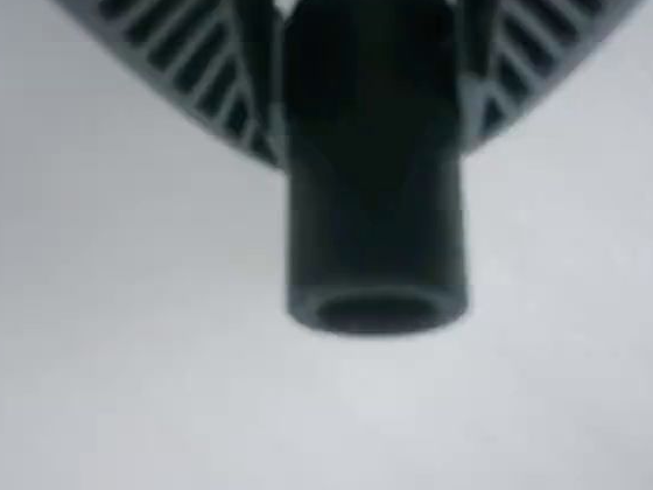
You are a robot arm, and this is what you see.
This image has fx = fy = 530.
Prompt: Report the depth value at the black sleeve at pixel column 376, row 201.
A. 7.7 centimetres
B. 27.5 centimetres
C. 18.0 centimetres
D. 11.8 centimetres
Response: A

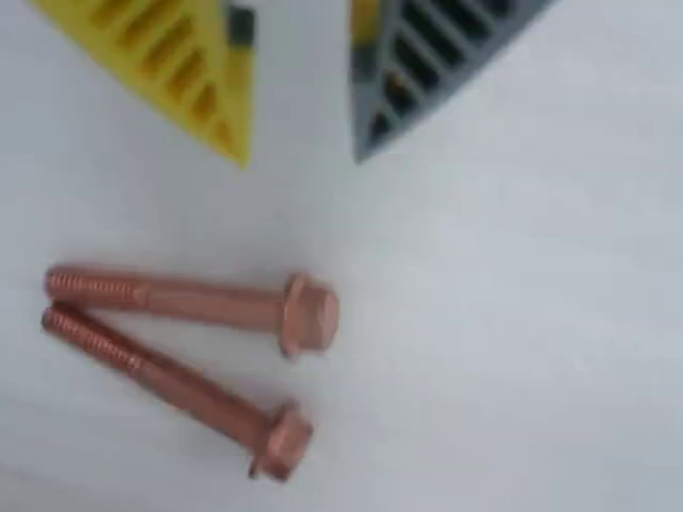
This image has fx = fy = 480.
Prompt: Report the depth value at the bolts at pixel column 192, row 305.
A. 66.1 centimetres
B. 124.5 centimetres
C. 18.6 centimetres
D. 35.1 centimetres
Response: C

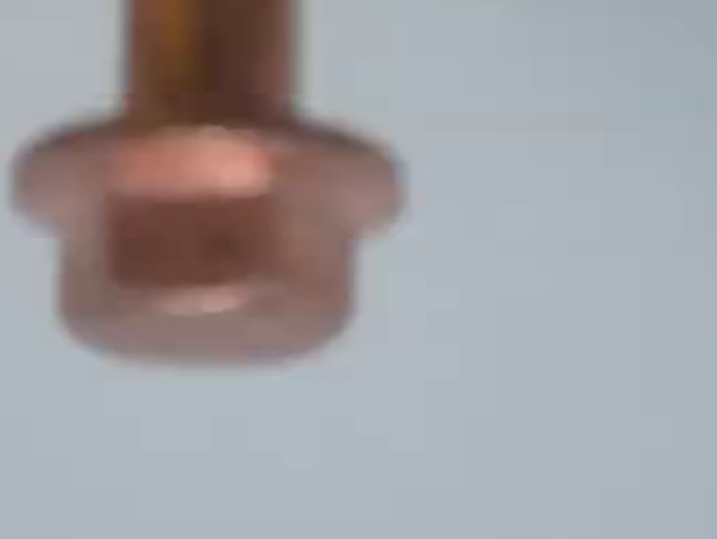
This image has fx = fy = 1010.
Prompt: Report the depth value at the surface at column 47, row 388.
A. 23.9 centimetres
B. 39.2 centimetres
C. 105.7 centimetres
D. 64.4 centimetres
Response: B

